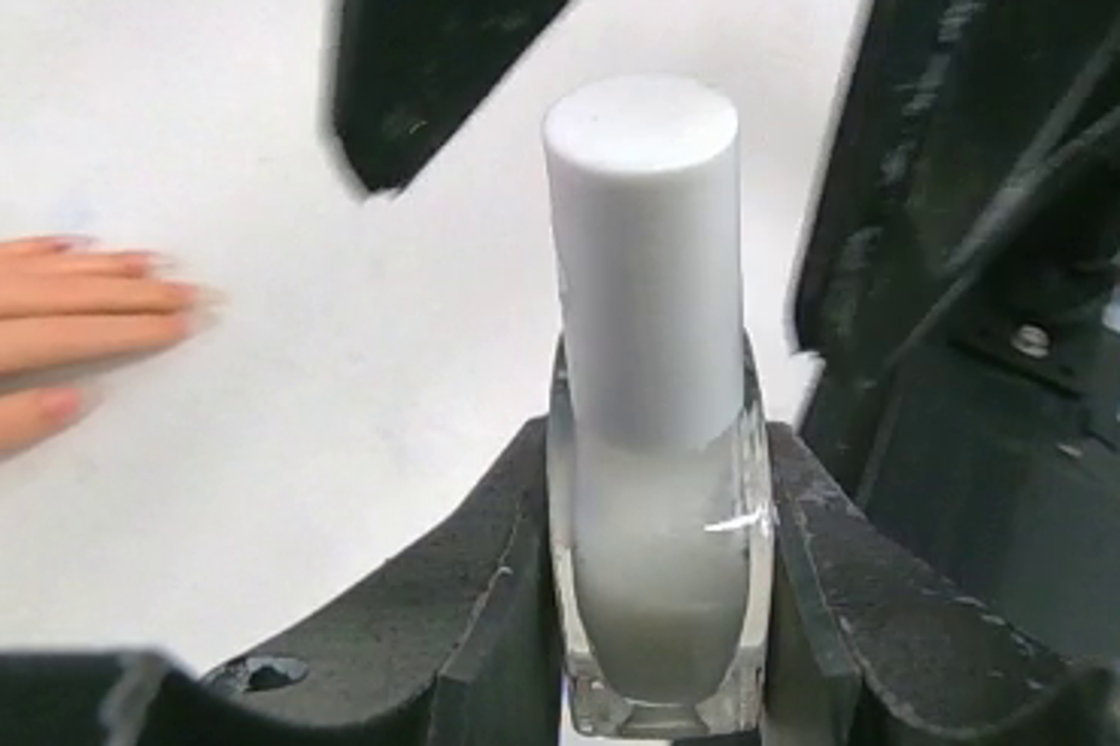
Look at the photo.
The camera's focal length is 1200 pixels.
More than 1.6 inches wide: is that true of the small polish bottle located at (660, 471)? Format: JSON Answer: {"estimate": false}
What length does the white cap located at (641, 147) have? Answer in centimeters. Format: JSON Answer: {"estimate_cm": 3.4}
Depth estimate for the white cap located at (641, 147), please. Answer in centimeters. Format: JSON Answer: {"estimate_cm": 9.3}
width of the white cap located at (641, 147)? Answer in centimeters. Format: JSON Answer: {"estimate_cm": 1.5}
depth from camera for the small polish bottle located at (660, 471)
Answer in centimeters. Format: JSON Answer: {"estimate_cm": 11.1}
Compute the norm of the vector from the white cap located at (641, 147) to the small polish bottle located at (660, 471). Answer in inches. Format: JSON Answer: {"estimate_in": 1.3}
